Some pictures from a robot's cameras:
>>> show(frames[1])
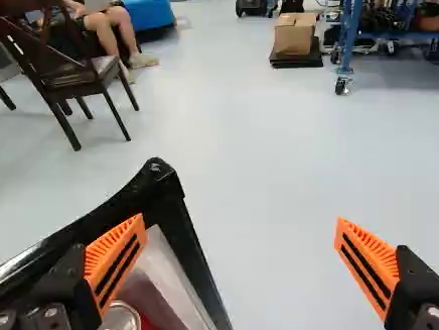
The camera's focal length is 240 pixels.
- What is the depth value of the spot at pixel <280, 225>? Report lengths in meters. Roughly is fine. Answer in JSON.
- {"answer_m": 1.0}
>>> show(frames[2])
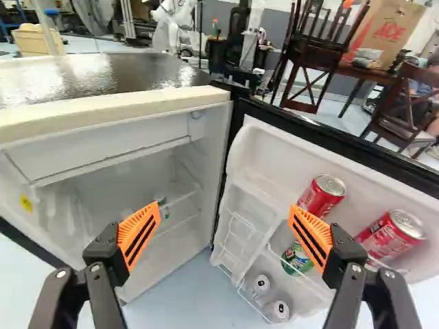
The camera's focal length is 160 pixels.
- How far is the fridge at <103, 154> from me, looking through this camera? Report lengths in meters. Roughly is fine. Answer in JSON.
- {"answer_m": 0.3}
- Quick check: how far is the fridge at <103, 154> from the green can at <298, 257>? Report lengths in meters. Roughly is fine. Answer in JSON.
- {"answer_m": 0.5}
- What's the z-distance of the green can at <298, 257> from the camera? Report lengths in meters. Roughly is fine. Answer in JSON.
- {"answer_m": 0.4}
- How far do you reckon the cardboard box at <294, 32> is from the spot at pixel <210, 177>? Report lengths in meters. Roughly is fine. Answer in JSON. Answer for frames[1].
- {"answer_m": 1.8}
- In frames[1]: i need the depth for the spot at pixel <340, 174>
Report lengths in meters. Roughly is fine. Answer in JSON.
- {"answer_m": 1.2}
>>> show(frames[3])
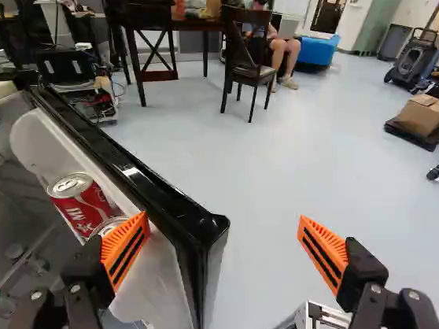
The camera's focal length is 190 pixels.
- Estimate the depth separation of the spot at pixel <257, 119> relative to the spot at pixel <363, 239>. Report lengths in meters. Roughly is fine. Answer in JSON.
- {"answer_m": 1.1}
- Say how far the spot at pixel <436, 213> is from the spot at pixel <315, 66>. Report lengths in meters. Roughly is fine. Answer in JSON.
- {"answer_m": 3.9}
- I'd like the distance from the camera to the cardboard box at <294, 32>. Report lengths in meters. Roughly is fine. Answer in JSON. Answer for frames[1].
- {"answer_m": 2.3}
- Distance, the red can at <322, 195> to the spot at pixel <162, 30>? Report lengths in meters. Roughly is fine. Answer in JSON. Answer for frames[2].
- {"answer_m": 3.1}
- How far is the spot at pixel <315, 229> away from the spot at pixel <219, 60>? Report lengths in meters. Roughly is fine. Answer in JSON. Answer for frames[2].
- {"answer_m": 2.9}
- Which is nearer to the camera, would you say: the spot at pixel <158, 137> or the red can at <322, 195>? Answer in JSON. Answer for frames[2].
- {"answer": "red can at <322, 195>"}
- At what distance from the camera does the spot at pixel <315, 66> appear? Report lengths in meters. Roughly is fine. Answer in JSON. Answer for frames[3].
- {"answer_m": 4.2}
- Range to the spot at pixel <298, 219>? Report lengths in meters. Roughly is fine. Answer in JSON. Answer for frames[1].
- {"answer_m": 1.1}
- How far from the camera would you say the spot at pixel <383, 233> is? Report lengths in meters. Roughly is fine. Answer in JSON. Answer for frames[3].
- {"answer_m": 1.0}
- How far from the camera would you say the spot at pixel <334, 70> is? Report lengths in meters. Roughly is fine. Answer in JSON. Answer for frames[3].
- {"answer_m": 4.1}
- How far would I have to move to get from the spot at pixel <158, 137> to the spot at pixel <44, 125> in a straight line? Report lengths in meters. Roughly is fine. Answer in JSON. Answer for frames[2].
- {"answer_m": 0.2}
